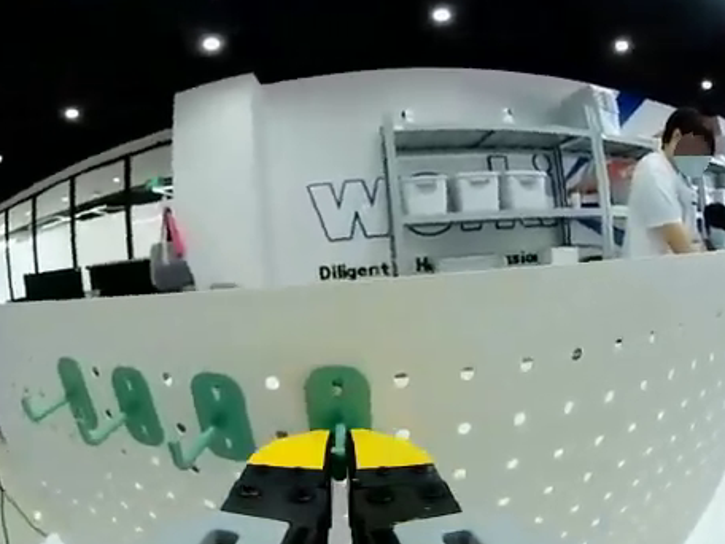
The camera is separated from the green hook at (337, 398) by twelve centimetres.
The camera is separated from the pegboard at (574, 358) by twelve centimetres.
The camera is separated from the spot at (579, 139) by one hundred ninety-eight centimetres.
